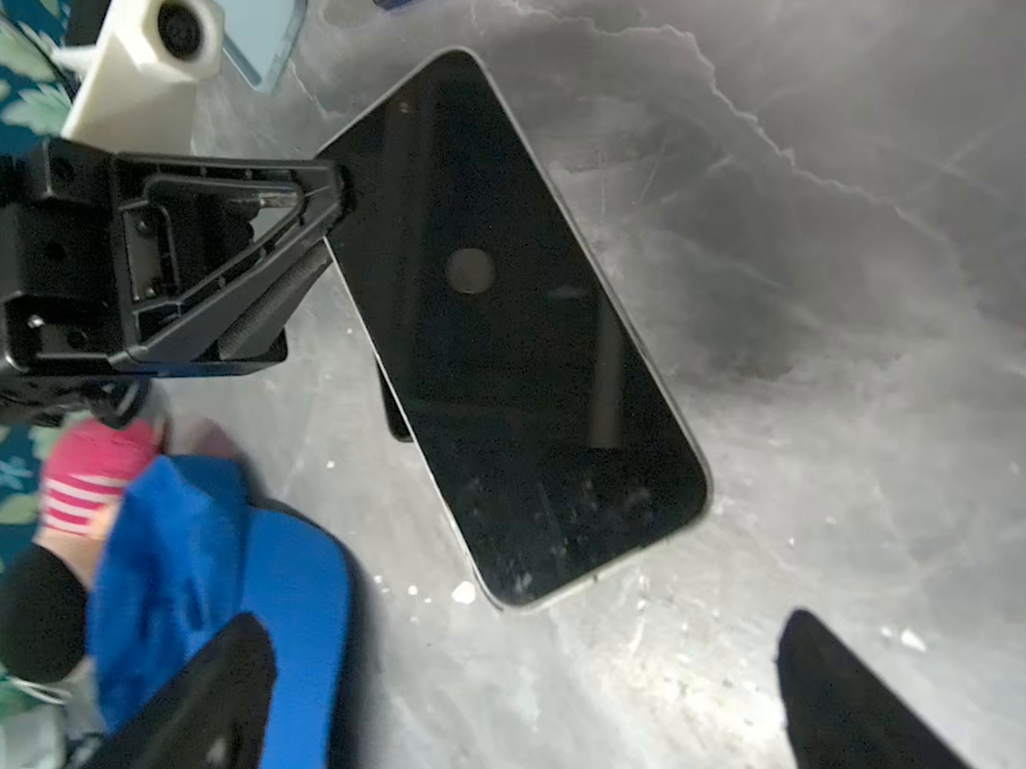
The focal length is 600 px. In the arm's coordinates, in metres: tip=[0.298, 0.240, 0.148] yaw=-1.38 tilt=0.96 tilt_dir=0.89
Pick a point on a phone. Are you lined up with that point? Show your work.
Phone: pixel (546, 430)
Where the gripper would land if it went straight down: (795, 534)
Gap right in the image ≈ -0.034 m
Gap up in the image ≈ 0.030 m
Image right, in the arm's axes = (cos(yaw), sin(yaw)) = (cos(-1.38), sin(-1.38)) = (0.190, -0.982)
Image up, in the arm's axes = (-sin(yaw), cos(yaw)) = (0.982, 0.190)
Move = gap right × image right + gap up × image up = -0.034 × (0.190, -0.982) + 0.030 × (0.982, 0.190) = (0.023, 0.039) m
Goal = tip + move = (0.298, 0.240) + (0.023, 0.039) = (0.321, 0.279) m
Distance to move = √(0.023² + 0.039²) = 0.045 m
Lined up (within 0.02 m)? 0.045 ≥ 0.02, so no
